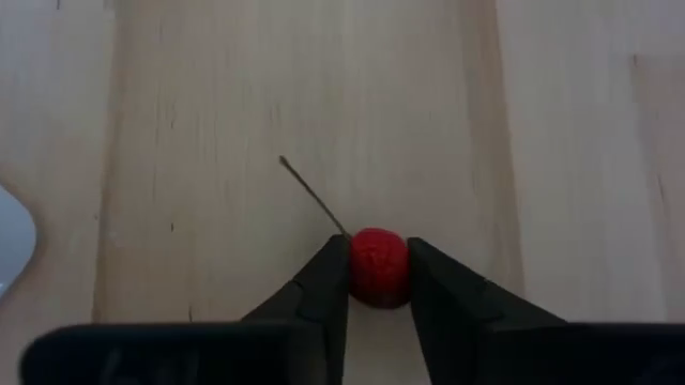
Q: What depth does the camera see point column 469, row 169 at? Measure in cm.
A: I'd say 11.8 centimeters.
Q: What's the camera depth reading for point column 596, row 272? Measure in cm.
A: 11.3 centimeters or so.
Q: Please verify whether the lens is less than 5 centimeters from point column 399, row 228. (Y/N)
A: N.
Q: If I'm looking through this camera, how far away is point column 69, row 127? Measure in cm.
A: The camera is 11.7 centimeters from point column 69, row 127.
